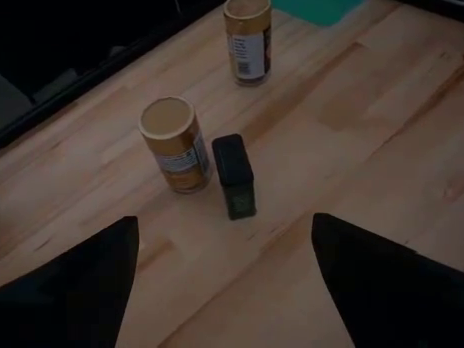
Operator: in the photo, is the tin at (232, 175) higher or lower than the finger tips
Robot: Higher
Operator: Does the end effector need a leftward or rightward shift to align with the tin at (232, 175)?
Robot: Right
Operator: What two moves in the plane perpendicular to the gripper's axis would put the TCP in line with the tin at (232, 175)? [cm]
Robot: 2.2 centimetres right, 5.3 centimetres down
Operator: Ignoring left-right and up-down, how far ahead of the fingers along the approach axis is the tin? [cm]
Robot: Approximately 18.9 centimetres
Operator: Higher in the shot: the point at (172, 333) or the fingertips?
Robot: The fingertips
